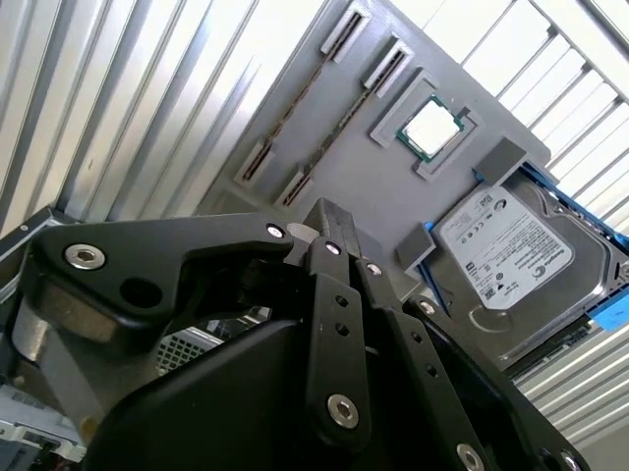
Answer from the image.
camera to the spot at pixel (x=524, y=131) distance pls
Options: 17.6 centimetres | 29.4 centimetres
29.4 centimetres
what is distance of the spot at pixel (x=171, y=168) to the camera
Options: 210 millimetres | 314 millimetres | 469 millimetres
314 millimetres
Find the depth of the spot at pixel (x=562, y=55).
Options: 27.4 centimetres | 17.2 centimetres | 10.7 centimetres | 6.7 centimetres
27.4 centimetres
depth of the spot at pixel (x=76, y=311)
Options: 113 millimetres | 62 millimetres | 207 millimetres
62 millimetres
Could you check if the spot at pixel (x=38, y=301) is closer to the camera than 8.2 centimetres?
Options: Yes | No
Yes
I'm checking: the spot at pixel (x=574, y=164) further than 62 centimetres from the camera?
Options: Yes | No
No
